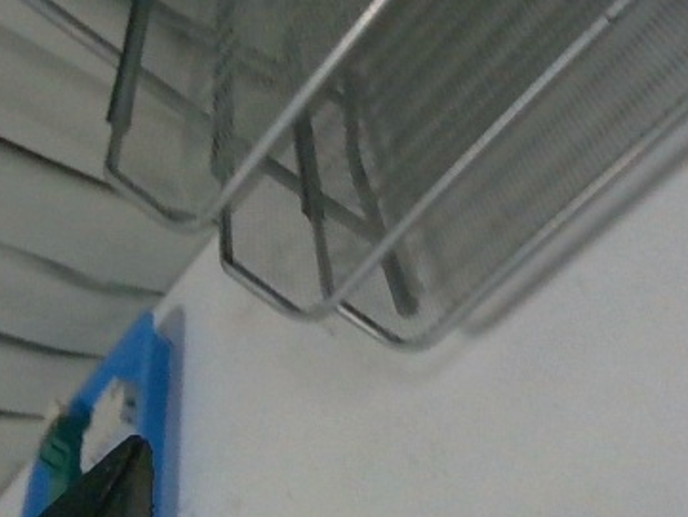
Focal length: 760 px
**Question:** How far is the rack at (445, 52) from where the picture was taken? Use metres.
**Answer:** 0.512 metres

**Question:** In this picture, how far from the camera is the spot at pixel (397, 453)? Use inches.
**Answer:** 15.9 inches

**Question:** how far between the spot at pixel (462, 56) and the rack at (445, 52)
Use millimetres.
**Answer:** 23 millimetres

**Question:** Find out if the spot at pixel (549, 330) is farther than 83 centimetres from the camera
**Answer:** no

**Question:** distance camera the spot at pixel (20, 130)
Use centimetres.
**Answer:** 61.2 centimetres

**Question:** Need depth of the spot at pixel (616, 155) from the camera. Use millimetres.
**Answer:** 350 millimetres

